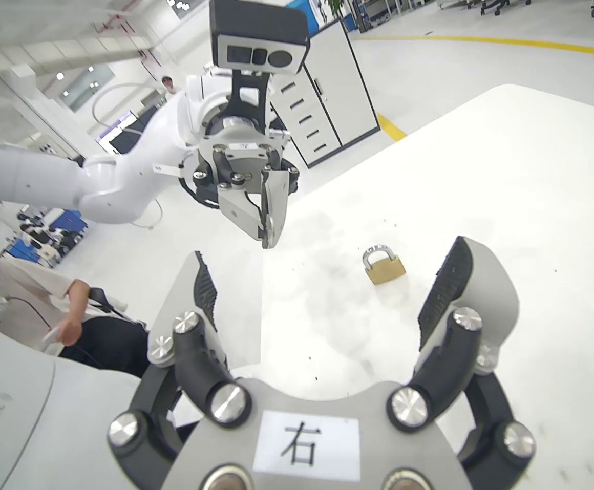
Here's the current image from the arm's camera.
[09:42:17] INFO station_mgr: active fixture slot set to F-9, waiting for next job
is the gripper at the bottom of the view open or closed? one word open
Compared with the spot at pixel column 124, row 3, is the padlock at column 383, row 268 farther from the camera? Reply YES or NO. NO
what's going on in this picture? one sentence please a robot gripper is held over a white table with a padlock on it, while another white robot arm reaches in and a person sits off to the left.
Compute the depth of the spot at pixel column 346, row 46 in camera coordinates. 1.60 meters
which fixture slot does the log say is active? the active fixture slot is F-9.
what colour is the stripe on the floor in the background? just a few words bright yellow
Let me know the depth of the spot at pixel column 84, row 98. 5.04 meters
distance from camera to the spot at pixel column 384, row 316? 0.29 meters
